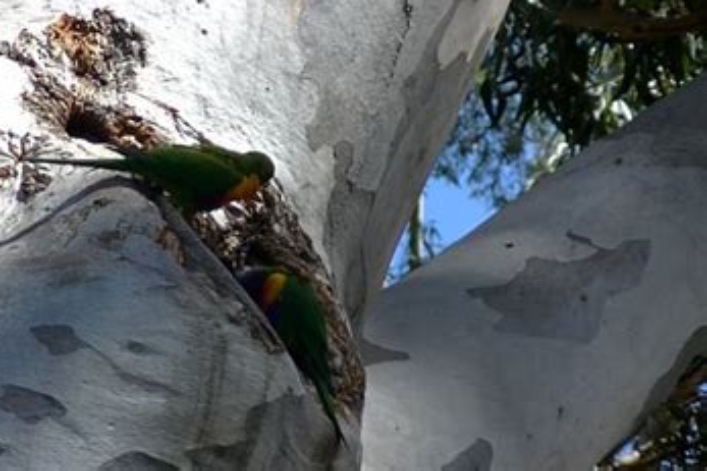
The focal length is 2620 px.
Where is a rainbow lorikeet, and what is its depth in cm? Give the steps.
Location: (192, 172)
Endpoints: (29, 160), (269, 178)
Apparent span = sqrt((269 - 29)**2 + (178 - 160)**2) = 241 px
True span ~ 27.0 cm
Distance from the camera = focal length * true span / apparent span = 2620 * 27.0 / 241 = 293.5 cm
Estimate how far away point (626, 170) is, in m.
4.301
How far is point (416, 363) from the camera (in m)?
3.751
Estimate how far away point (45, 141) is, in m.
2.970
